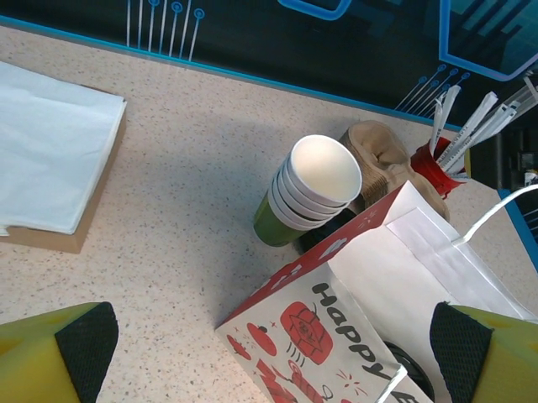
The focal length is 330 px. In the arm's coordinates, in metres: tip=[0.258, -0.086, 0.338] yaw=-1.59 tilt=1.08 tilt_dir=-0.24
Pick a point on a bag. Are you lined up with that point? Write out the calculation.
Bag: pixel (395, 258)
Going straight down, the gripper lands at: (157, 381)
Offset right in the image ≈ 0.157 m
Offset up in the image ≈ 0.087 m
Image right, in the arm's axes = (cos(yaw), sin(yaw)) = (cos(-1.59), sin(-1.59)) = (-0.019, -1.000)
Image up, in the arm's axes = (-sin(yaw), cos(yaw)) = (1.000, -0.019)
Move = offset right · image right + offset up · image up = 0.157 · (-0.019, -1.000) + 0.087 · (1.000, -0.019) = (0.084, -0.159) m
Target = tip + move = (0.258, -0.086) + (0.084, -0.159) = (0.342, -0.245) m
Distance to move = √(0.084² + (-0.159)²) = 0.180 m
Lined up (within 0.02 m)? 0.180 ≥ 0.02, so no
